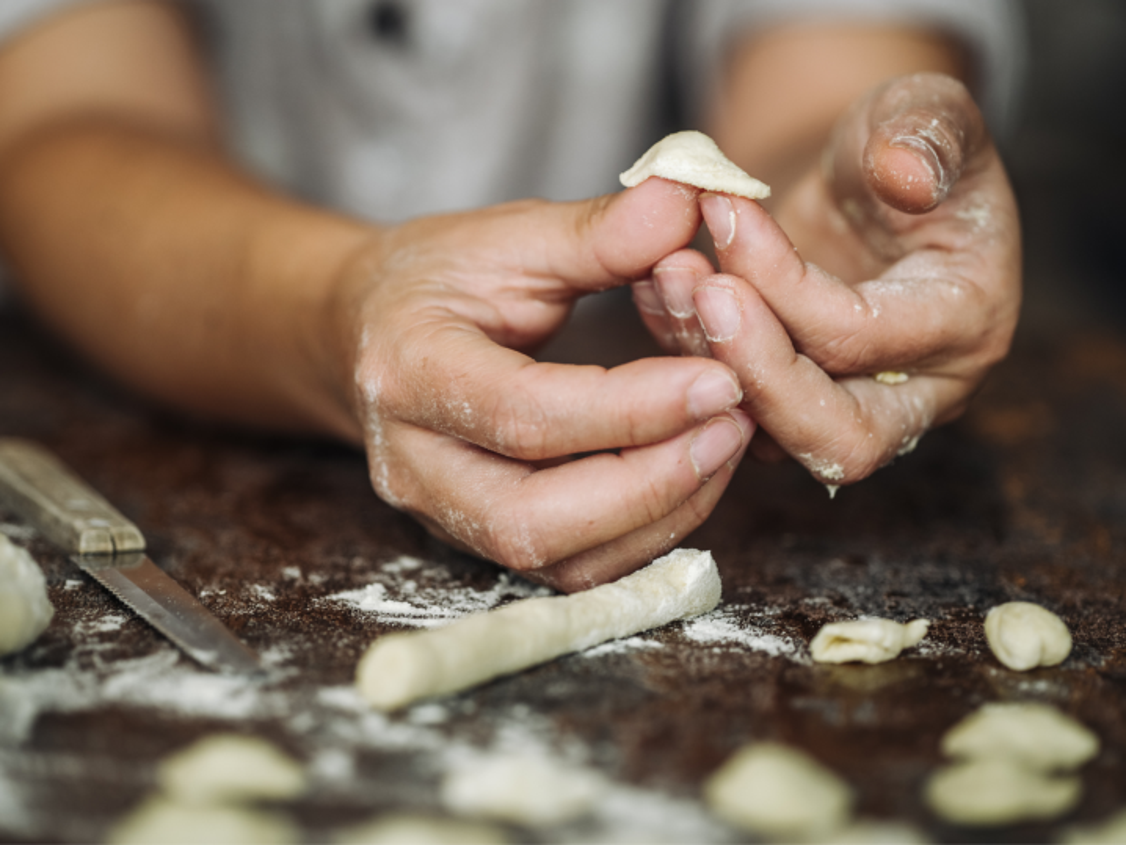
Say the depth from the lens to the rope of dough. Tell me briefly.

Maybe 41.9 centimeters.

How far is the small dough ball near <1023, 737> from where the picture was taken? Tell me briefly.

Roughly 39.6 centimeters.

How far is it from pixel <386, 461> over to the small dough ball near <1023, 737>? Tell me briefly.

It's about 20.3 centimeters.

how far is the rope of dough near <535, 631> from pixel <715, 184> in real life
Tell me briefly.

Approximately 13.3 centimeters.

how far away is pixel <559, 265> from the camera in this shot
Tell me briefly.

Close to 46.0 centimeters.

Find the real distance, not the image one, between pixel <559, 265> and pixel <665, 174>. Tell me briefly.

Straight line: 4.7 centimeters.

